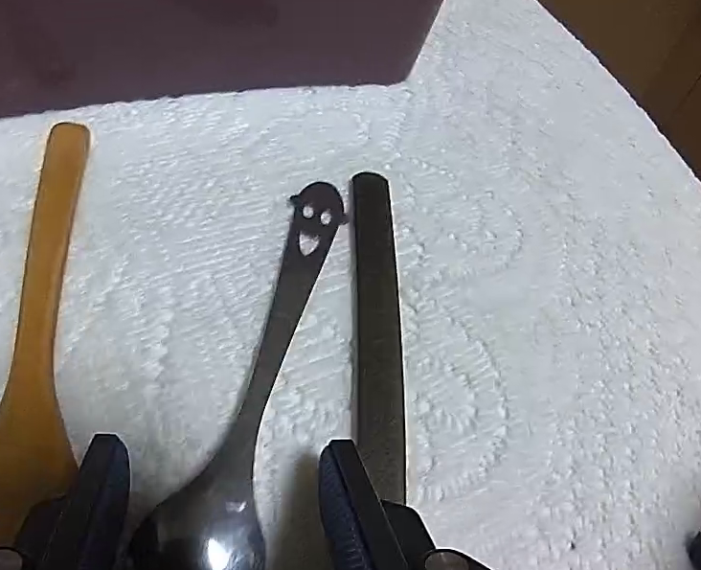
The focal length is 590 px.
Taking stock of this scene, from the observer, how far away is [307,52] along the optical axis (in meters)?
0.194

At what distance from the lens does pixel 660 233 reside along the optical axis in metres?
0.234

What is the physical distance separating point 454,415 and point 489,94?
15.3 centimetres

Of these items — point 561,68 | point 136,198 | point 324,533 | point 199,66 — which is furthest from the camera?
point 561,68

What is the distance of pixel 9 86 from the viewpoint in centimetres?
15.0

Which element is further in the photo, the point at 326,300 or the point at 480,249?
the point at 480,249

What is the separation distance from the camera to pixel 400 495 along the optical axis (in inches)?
5.20

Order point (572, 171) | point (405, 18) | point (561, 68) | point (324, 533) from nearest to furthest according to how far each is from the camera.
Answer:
point (324, 533) → point (405, 18) → point (572, 171) → point (561, 68)

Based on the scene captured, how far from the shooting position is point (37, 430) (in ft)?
0.364

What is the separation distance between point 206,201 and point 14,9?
0.079 m

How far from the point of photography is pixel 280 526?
4.79 inches

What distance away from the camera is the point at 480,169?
213 mm

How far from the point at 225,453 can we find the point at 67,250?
0.067 meters

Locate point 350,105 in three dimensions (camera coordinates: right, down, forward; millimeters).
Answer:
(2, -65, 210)

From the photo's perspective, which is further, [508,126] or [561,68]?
[561,68]

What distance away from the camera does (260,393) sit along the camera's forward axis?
13.6 centimetres

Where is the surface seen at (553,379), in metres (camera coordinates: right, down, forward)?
(0.062, 0.028, 0.170)

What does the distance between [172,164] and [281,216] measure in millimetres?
36

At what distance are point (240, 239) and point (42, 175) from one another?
0.060 m

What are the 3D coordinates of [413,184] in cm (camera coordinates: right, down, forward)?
(2.2, -3.3, 19.6)

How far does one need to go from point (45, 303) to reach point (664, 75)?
927 mm

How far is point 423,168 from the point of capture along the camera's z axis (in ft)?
0.666

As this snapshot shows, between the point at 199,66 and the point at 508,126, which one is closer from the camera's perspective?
the point at 199,66
